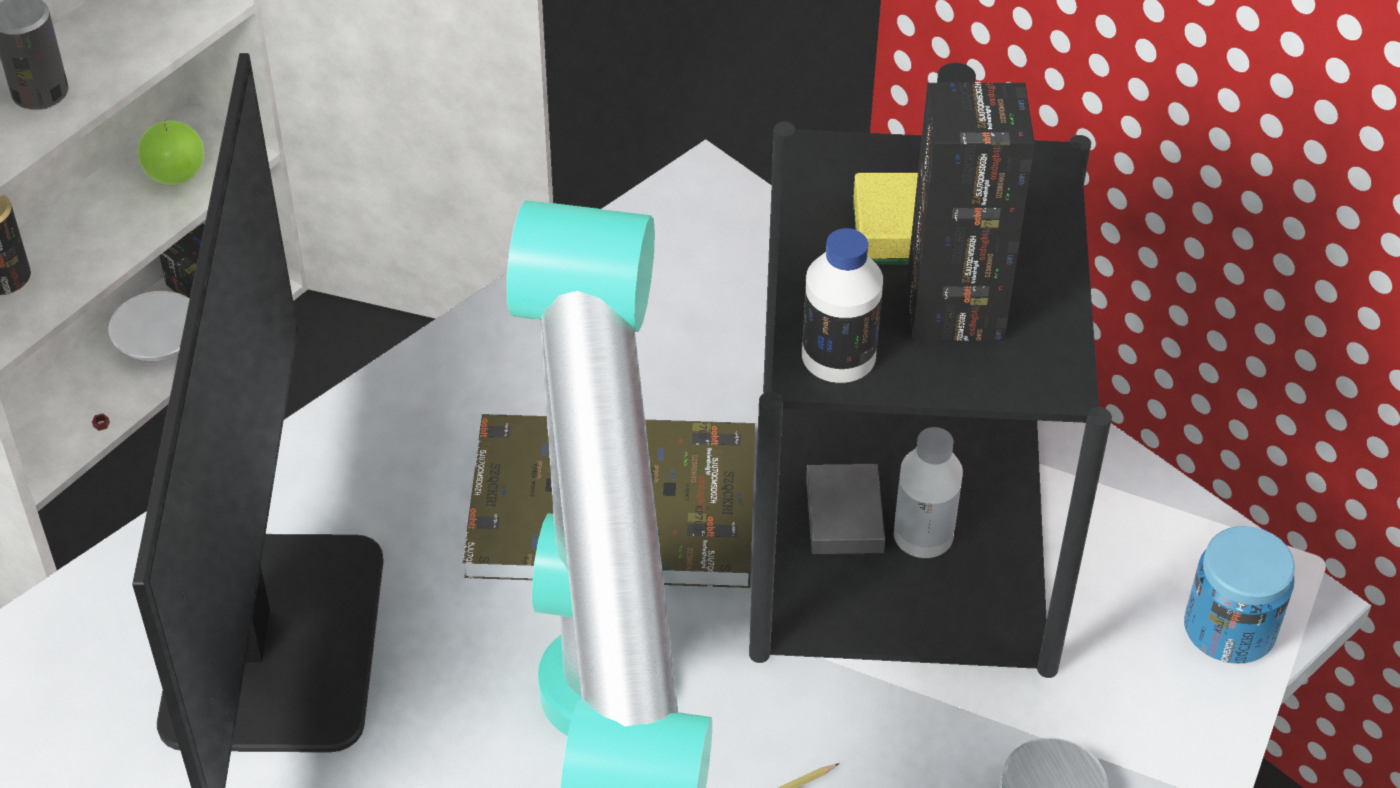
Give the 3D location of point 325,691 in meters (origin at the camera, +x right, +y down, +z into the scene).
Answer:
(-0.310, 0.246, 1.963)

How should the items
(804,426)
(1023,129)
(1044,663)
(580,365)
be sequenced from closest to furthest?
(580,365), (1023,129), (1044,663), (804,426)

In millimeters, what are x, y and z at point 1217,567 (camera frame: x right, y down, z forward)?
(424, 142, 1944)

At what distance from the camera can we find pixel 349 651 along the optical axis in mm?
1990

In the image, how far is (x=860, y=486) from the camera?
2.087m

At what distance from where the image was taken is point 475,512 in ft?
6.802

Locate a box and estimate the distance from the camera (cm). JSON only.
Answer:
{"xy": [968, 209], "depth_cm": 169.2}

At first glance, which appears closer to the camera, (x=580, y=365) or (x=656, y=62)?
(x=580, y=365)

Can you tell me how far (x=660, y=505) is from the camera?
6.823ft

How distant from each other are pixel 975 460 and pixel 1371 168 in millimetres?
448

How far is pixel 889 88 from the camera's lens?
2.615m

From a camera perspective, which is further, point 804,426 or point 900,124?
point 900,124

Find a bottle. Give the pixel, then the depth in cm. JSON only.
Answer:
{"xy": [842, 309], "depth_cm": 170.9}

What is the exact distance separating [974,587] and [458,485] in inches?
18.40

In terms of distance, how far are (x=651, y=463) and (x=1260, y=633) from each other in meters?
0.546

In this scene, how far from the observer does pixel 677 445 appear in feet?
6.972

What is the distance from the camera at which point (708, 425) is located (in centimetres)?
214.1

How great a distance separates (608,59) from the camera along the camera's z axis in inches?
141.28

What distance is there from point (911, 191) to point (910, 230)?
0.142 ft
